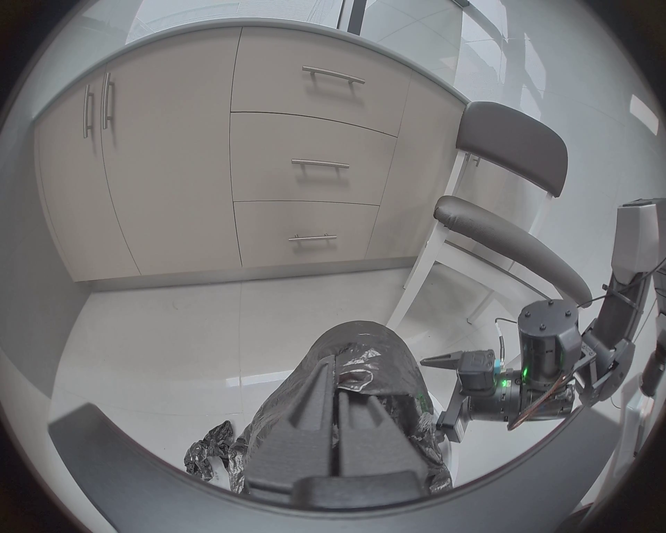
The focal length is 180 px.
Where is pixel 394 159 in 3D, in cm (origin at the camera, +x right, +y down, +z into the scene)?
(19.1, -33.0, 48.6)

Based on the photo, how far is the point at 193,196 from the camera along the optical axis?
373 millimetres

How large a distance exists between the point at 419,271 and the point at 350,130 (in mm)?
391

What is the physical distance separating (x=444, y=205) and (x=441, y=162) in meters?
0.442

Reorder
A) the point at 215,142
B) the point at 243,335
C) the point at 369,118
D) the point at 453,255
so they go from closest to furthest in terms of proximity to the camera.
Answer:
1. the point at 453,255
2. the point at 215,142
3. the point at 369,118
4. the point at 243,335

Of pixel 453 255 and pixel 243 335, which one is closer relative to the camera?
pixel 453 255

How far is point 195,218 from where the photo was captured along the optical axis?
1.336 feet

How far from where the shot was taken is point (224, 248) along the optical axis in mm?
493

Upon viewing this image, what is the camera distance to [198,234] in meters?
0.437

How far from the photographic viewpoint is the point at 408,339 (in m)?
0.568

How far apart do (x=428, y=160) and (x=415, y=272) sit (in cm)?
44.7

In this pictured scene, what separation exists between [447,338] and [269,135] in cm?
85.4

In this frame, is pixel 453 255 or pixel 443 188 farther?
pixel 443 188

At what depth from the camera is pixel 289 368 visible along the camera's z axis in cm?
43.4

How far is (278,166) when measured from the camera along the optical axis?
0.406 meters

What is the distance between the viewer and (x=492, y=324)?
656mm

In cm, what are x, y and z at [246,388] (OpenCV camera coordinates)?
(-21.5, 30.0, 36.7)

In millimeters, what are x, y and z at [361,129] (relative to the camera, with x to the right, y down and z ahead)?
(76, -365, 404)

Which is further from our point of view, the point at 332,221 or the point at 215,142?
the point at 332,221

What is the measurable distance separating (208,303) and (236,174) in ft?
1.431

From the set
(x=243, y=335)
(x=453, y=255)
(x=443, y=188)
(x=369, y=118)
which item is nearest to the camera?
(x=453, y=255)

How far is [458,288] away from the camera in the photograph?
845mm

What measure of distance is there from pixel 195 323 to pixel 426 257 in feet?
2.167
